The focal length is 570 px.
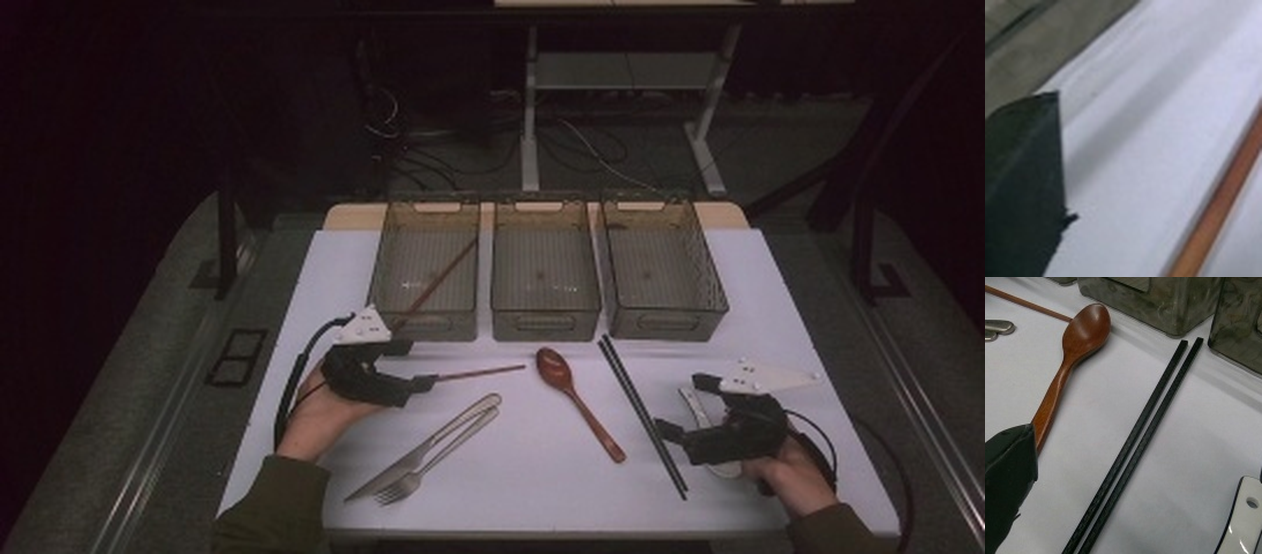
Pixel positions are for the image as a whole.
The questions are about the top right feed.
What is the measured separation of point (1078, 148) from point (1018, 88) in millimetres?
25

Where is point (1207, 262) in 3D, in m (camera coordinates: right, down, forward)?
(0.022, 0.032, 0.149)

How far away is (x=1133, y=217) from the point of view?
156 millimetres

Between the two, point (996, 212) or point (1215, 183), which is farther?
point (1215, 183)

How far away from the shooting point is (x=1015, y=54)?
0.157 meters

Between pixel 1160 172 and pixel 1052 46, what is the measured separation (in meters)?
0.048

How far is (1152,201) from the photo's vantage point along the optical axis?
0.158 metres

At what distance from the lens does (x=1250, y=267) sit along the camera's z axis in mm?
148

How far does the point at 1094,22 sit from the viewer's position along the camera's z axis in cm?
17.9

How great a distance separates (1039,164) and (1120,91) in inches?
3.60

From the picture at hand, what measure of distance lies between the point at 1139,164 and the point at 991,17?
72 millimetres

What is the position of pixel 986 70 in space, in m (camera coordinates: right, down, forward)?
(-0.035, -0.018, 0.152)

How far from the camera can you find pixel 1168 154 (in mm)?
165

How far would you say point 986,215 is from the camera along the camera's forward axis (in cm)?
7.0

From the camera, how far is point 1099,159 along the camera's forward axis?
0.165 m

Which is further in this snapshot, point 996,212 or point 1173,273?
point 1173,273

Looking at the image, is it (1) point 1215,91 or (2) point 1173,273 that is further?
(1) point 1215,91
